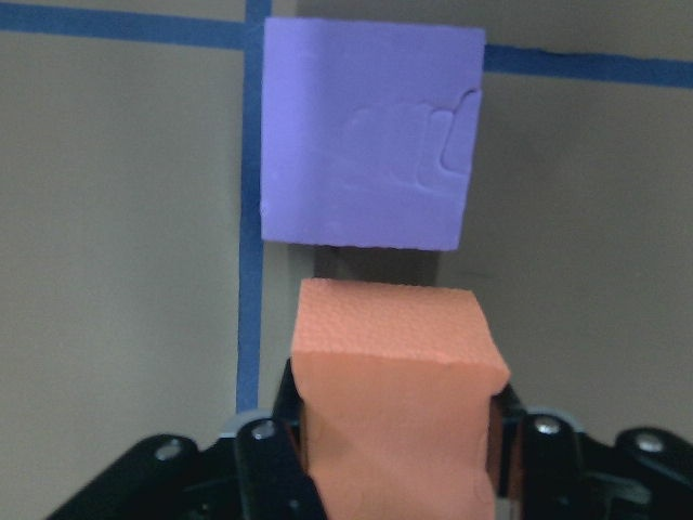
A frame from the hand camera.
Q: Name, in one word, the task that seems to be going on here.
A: Stacking
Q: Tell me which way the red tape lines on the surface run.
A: The tape is blue, running lengthwise and crosswise.
Q: Which is closer to where the photo was taken from, point 386,432 or point 117,95? Reply in plain English.
A: That's point 386,432.
Q: Tell me the distance from the viewpoint to point 94,274. (in inches) Roughly is fine. Reply in plain English.
A: The camera is 9 inches from point 94,274.
Q: Depth reading at the purple block at 368,134 in inches? Roughly is fine. Reply in plain English.
A: It's roughly 6 inches from the lens.
Q: What is the distance between the camera and point 114,165 in inches? Roughly is fine. Reply in plain English.
A: About 8 inches from the camera.
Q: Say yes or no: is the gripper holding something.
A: Yes, the gripper is holding a block.
